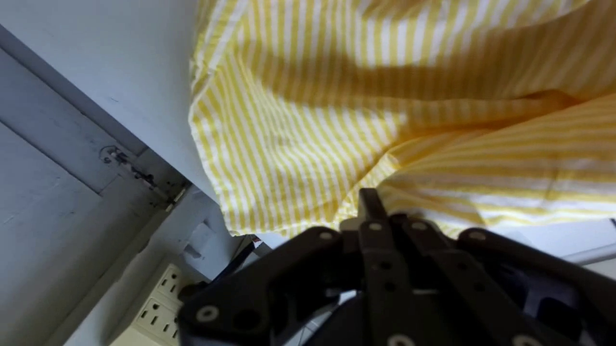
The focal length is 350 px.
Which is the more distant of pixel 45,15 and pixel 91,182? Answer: Pixel 91,182.
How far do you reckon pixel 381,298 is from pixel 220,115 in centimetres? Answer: Approximately 18.3 cm.
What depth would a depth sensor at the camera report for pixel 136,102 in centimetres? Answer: Approximately 29.3 cm.
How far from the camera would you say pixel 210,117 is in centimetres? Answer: Approximately 23.3 cm.
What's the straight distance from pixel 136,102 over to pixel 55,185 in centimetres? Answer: Approximately 25.3 cm.
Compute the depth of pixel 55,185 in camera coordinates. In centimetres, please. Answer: Approximately 45.2 cm.
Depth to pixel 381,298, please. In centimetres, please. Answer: Approximately 8.3 cm.
